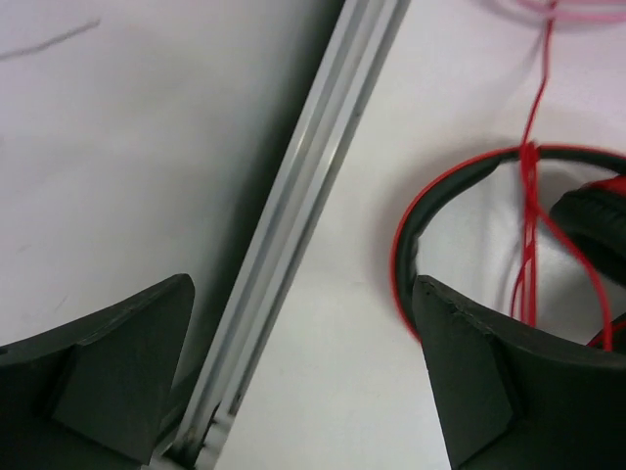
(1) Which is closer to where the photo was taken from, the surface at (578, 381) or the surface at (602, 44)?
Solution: That's the surface at (578, 381).
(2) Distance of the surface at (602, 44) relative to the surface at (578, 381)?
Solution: Around 30 centimetres.
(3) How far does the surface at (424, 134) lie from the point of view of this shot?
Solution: 29 centimetres from the camera.
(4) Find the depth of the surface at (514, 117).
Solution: Looks like 27 centimetres.
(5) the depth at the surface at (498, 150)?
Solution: 28 centimetres.
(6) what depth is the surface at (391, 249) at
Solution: The camera is 30 centimetres from the surface at (391, 249).
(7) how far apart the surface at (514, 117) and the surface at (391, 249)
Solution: Best guess: 13 centimetres.
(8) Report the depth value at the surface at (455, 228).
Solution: Somewhere near 29 centimetres.
